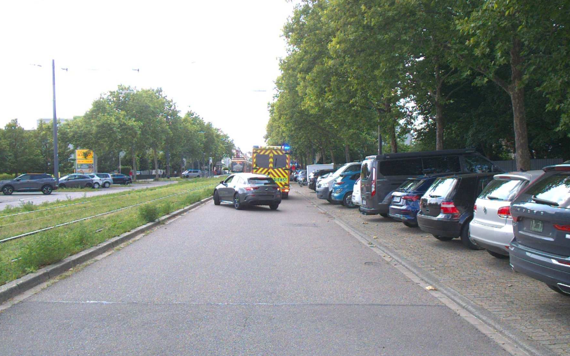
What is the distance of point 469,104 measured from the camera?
32.9 metres

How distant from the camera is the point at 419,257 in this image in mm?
9424

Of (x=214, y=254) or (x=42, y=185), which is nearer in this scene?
(x=214, y=254)

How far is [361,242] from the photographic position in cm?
1201

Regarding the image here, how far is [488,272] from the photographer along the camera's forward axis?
26.0 feet

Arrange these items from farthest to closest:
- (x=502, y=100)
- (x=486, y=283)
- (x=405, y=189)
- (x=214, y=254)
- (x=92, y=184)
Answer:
(x=92, y=184) > (x=502, y=100) > (x=405, y=189) > (x=214, y=254) > (x=486, y=283)

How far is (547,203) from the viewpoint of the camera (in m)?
5.46

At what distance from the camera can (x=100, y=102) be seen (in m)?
58.2

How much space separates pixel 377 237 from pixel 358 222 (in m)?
3.97

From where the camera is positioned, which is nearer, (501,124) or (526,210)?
(526,210)

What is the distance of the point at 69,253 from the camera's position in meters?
8.76

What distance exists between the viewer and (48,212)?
19.5 m

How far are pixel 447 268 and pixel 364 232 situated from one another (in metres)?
5.41

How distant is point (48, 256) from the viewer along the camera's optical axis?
8170 millimetres

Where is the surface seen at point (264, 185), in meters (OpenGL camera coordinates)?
(-0.83, -0.30, -20.99)

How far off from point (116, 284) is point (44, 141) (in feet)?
199

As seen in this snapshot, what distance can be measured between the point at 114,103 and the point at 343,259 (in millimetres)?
68007

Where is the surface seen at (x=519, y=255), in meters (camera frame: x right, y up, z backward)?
(2.72, -0.86, -6.00)

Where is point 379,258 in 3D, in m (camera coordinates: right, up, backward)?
(1.75, -1.42, -9.64)

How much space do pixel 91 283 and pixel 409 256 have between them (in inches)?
214

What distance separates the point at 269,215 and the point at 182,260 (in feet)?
31.9

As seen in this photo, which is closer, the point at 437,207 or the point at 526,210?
the point at 526,210

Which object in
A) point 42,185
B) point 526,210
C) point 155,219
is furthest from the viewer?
point 42,185
